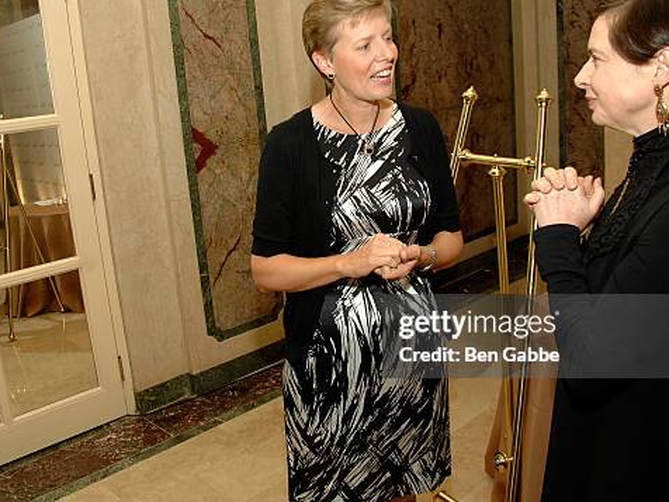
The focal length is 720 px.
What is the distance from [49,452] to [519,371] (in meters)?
2.17

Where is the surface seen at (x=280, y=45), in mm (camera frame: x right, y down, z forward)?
(-283, -1074, 3744)

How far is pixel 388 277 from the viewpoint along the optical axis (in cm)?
159

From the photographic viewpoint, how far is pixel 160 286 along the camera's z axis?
3.41m

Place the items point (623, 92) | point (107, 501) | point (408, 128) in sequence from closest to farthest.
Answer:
point (623, 92)
point (408, 128)
point (107, 501)

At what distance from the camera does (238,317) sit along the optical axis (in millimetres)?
3750

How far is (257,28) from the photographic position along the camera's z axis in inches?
142

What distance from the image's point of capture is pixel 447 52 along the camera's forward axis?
4966mm

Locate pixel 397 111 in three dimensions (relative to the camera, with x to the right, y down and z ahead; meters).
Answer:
(0.16, -0.35, 1.80)

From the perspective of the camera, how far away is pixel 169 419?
3370 millimetres

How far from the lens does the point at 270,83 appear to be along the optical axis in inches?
147

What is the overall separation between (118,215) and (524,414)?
1.97 metres

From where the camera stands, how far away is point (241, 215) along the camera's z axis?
3.68 m

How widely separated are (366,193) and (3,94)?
190cm

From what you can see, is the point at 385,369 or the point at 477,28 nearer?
the point at 385,369

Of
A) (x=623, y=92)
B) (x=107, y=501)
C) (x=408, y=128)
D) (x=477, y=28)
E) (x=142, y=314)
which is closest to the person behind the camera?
(x=623, y=92)

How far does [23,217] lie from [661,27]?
259 cm

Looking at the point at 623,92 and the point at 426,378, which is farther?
the point at 426,378

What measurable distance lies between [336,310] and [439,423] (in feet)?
1.46

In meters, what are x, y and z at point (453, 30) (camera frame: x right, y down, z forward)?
(0.82, -1.52, 4.99)

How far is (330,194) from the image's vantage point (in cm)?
170

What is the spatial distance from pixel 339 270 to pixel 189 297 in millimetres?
2009

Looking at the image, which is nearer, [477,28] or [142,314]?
[142,314]
